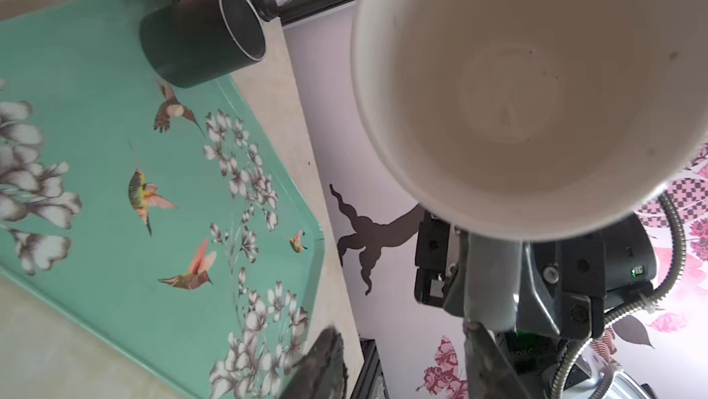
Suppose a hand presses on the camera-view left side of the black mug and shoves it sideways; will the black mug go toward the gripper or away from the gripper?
toward the gripper
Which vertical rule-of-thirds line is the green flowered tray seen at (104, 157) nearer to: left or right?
left
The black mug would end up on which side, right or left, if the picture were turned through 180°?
right
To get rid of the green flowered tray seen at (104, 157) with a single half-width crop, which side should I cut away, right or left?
left
